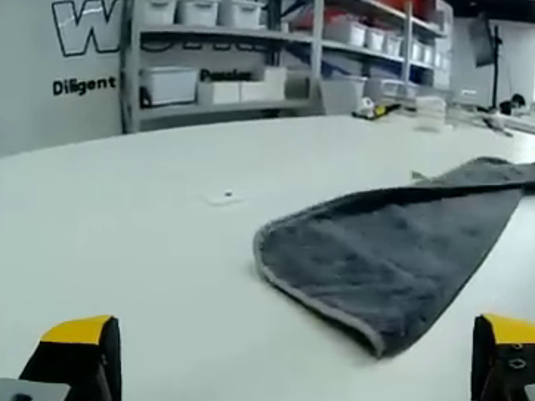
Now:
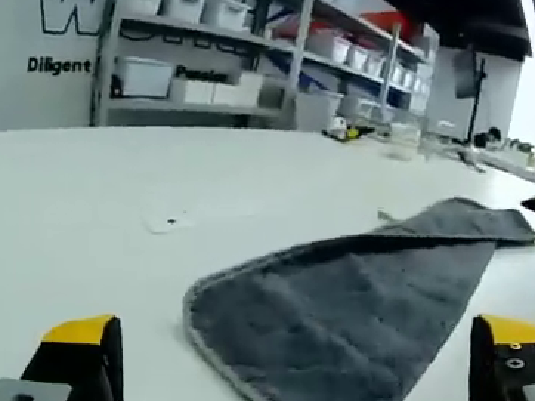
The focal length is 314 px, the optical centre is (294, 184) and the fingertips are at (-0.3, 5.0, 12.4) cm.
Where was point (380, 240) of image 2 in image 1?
[415, 191]
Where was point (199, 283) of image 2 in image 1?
[264, 228]
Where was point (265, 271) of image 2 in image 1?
[319, 218]
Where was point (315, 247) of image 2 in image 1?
[360, 197]
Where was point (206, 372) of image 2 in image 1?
[277, 296]
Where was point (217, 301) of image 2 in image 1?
[282, 242]
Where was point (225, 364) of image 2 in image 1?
[293, 287]
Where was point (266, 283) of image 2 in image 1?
[321, 227]
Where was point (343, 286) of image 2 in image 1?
[387, 226]
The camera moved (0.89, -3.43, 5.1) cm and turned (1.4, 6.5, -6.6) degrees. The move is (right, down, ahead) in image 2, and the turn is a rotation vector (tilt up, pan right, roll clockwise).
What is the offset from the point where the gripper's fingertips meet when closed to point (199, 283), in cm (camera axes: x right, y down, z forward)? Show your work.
Same point in image 1: (264, 228)
Lens distortion: too large to triangulate
Depth by eye ≈ 22.6 cm
Right of the camera ≈ -7.4 cm
Down from the camera ≈ 7.6 cm
From the fingertips = (right, down, depth) - fingertips = (-7.4, 7.6, 22.6) - (-0.3, 5.0, 12.4) = (-7.1, 2.6, 10.2) cm
Between the fingers? no
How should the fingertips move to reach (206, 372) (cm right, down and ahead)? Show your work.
Same point in image 1: (277, 296)
Lens distortion: too large to triangulate
Depth by eye ≈ 16.9 cm
Right of the camera ≈ -5.7 cm
Down from the camera ≈ 12.0 cm
From the fingertips = (right, down, depth) - fingertips = (-5.7, 12.0, 16.9) - (-0.3, 5.0, 12.4) = (-5.4, 7.0, 4.5) cm
Between the fingers? no
